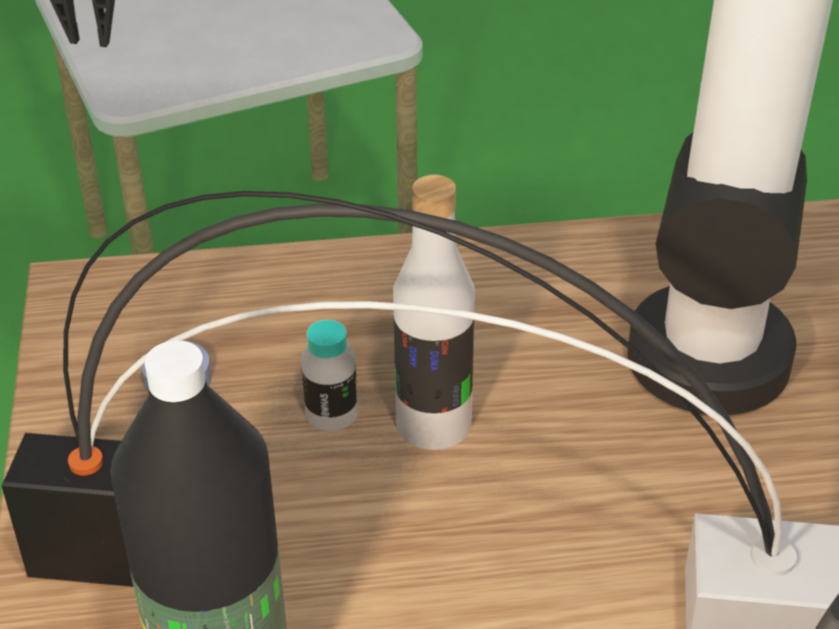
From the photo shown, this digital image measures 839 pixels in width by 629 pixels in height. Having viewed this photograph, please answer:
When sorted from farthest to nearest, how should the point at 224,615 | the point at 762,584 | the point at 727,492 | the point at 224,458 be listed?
the point at 727,492
the point at 762,584
the point at 224,615
the point at 224,458

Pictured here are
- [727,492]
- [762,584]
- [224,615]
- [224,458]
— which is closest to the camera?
[224,458]

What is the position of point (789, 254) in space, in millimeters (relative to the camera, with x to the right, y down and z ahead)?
(267, -44, 1068)

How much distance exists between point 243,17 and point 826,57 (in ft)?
4.164

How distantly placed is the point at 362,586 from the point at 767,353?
381 millimetres

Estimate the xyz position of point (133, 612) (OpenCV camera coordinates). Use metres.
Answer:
(-0.201, 0.209, 1.037)

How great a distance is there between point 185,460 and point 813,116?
2049 millimetres

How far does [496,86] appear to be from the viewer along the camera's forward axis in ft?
8.842

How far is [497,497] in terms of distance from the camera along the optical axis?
3.660ft

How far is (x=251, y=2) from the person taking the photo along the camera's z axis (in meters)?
2.009

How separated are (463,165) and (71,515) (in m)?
1.585

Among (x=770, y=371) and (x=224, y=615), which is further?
(x=770, y=371)

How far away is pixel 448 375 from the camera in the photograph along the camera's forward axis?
110.3 cm

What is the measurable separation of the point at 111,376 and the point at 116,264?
147 millimetres

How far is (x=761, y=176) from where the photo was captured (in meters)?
1.055

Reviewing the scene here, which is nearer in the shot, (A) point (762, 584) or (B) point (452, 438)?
(A) point (762, 584)

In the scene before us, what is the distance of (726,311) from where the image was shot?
1139 mm

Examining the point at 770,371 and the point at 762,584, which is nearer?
the point at 762,584

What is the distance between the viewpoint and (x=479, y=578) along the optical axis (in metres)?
1.058

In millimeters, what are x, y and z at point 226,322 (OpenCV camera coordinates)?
(-124, 5, 951)

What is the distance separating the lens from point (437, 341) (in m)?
1.078

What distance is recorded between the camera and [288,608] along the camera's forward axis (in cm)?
103.9

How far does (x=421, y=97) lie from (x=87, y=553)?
1747mm
